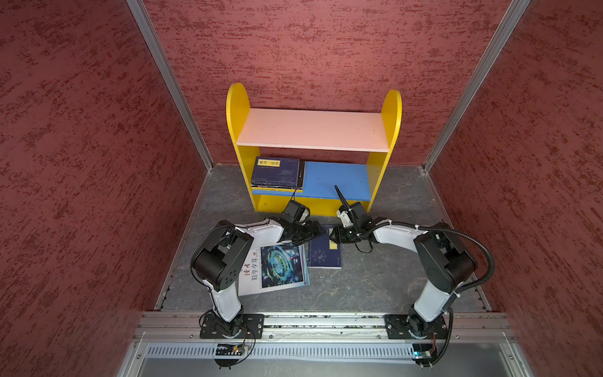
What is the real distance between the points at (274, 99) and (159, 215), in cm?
65.4
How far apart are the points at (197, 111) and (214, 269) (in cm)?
81.8
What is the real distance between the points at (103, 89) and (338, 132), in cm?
68.7
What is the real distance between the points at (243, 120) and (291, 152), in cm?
39.9
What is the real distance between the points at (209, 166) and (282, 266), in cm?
72.4
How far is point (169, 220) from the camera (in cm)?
92.7
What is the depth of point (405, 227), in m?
0.602
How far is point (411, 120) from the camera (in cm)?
107.0
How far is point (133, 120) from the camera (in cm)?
73.5
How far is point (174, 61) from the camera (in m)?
0.874
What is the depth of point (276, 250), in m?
0.924
